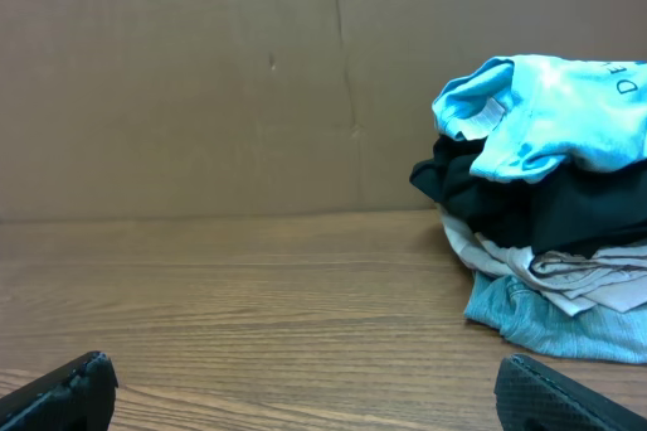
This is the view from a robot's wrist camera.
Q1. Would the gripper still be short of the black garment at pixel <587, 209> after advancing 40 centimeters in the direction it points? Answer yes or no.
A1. No

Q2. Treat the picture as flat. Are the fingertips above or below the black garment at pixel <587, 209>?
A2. Below

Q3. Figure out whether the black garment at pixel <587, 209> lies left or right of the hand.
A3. Right

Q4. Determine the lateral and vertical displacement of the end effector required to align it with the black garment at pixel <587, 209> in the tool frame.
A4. 20.0 centimeters right, 3.9 centimeters down

